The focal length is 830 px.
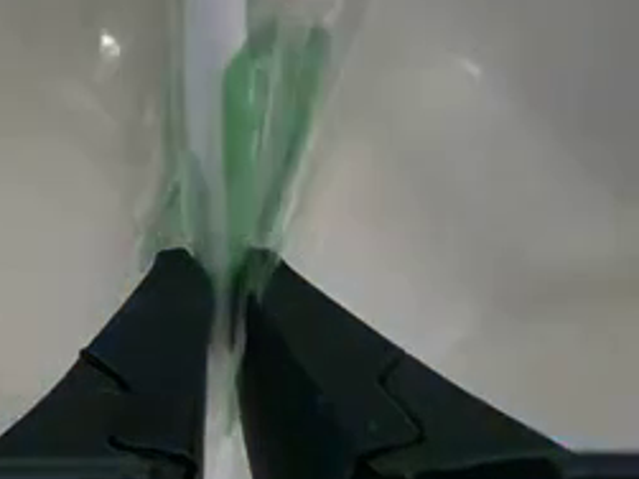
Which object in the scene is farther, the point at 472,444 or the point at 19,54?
the point at 19,54

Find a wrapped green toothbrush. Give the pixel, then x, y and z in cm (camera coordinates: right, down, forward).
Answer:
(243,85), at (-1.3, -2.5, 13.5)

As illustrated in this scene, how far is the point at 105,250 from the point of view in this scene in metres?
0.157

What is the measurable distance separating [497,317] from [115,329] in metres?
0.108

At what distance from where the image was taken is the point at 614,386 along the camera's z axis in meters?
0.182

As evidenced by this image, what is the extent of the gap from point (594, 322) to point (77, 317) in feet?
0.327

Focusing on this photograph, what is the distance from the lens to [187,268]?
9.8 centimetres

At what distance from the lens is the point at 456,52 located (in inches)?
5.72

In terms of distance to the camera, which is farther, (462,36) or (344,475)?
(462,36)

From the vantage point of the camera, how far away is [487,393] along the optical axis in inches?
7.07

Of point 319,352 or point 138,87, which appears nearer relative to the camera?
point 319,352

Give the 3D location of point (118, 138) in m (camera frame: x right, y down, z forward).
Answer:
(-0.036, -0.018, 0.145)

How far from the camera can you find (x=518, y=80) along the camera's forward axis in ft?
0.491

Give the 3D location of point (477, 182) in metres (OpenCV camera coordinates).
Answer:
(0.028, -0.011, 0.159)

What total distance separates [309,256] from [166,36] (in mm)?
51

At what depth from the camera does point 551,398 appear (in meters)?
0.181

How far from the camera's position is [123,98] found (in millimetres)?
141
